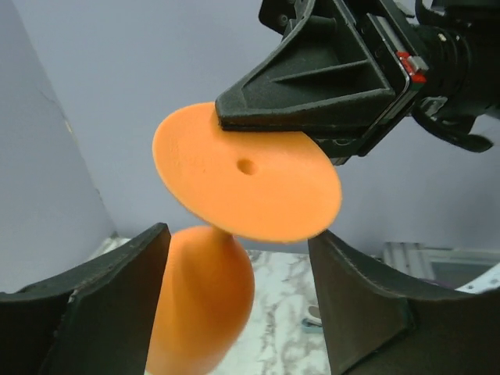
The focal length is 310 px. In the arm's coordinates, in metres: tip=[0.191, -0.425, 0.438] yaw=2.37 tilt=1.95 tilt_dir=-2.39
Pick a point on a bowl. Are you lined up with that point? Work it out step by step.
Bowl: at (203, 301)
Spot straight below the gripper: (238, 230)
Error right in the picture ≈ -0.020 m
Error up in the picture ≈ -0.020 m
Picture right, in the arm's axes = (cos(yaw), sin(yaw)) = (cos(2.37), sin(2.37)) = (-0.717, 0.697)
Picture up, in the arm's axes = (-sin(yaw), cos(yaw)) = (-0.697, -0.717)
Move = error right × picture right + error up × picture up = -0.020 × (-0.717, 0.697) + (-0.020) × (-0.697, -0.717) = (0.028, 0.000) m
Target = tip + move = (0.191, -0.425) + (0.028, 0.000) = (0.219, -0.425) m
Length of the move = √(0.028² + 0.000²) = 0.028 m
Lined up (within 0.02 m)? 0.028 ≥ 0.02, so no
